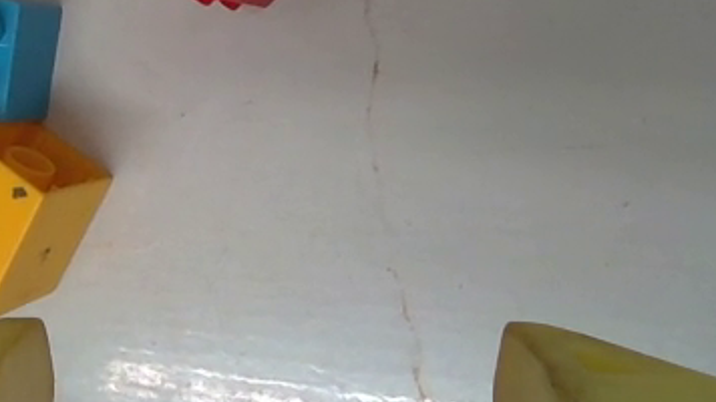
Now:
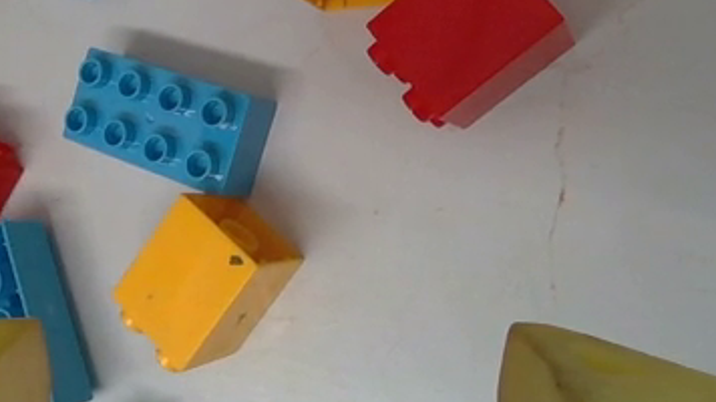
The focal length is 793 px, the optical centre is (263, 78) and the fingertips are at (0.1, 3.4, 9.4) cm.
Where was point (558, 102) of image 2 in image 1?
out of view
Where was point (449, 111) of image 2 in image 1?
out of view
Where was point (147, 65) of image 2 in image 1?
out of view
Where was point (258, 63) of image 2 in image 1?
out of view
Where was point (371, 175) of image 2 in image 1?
[172, 74]
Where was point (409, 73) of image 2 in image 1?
out of view
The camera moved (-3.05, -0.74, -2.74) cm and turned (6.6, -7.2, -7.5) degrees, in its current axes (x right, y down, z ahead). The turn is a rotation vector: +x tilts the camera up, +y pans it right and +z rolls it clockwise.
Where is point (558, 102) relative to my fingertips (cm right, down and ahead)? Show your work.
Same point in image 1: out of view, so can't triangulate
Depth ≈ 21.2 cm
Right of the camera = (x - centre x) · depth / focal length = (558 - 263) · 21.2 / 793 = 7.9 cm
Down from the camera = (y - centre y) · depth / focal length = (102 - 78) · 21.2 / 793 = 0.6 cm
From the fingertips = (right, down, depth) - fingertips = (7.9, 0.6, 21.2) - (0.1, 3.4, 9.4) = (7.8, -2.8, 11.8) cm
Would the fingertips close on that exact spot? no
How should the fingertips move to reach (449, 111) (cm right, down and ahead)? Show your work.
Same point in image 1: out of view, so can't triangulate
Depth ≈ 19.6 cm
Right of the camera = (x - centre x) · depth / focal length = (449 - 263) · 19.6 / 793 = 4.6 cm
Down from the camera = (y - centre y) · depth / focal length = (111 - 78) · 19.6 / 793 = 0.8 cm
From the fingertips = (right, down, depth) - fingertips = (4.6, 0.8, 19.6) - (0.1, 3.4, 9.4) = (4.5, -2.6, 10.2) cm
Would the fingertips close on that exact spot? no
